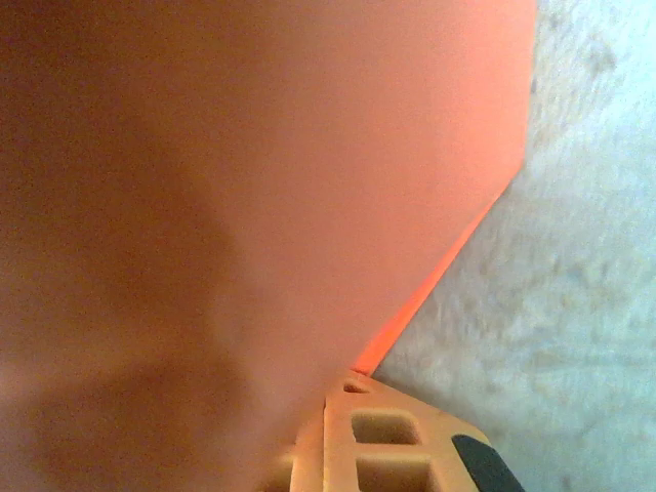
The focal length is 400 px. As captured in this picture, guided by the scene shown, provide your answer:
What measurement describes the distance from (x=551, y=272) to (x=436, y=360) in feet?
0.089

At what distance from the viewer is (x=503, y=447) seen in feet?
0.238

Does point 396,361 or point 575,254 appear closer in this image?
point 575,254

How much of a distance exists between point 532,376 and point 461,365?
12 mm

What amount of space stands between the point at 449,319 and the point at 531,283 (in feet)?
0.052

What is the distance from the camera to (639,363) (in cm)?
5.8

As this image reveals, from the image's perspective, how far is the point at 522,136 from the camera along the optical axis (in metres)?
0.061

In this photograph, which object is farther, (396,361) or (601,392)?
(396,361)

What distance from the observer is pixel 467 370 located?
0.242ft

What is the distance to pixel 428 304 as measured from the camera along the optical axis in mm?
76

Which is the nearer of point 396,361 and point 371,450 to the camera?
point 371,450

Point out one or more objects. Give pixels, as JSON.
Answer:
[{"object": "paper", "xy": [256, 185]}]

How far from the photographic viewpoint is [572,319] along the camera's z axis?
6.2cm

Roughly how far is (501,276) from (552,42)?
0.116 ft

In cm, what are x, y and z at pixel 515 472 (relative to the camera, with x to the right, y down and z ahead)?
(3.4, 4.1, 7.2)

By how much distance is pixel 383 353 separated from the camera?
3.27 inches

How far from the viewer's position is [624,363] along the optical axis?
0.194 ft

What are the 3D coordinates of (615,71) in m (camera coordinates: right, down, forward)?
(0.038, -0.023, 0.053)
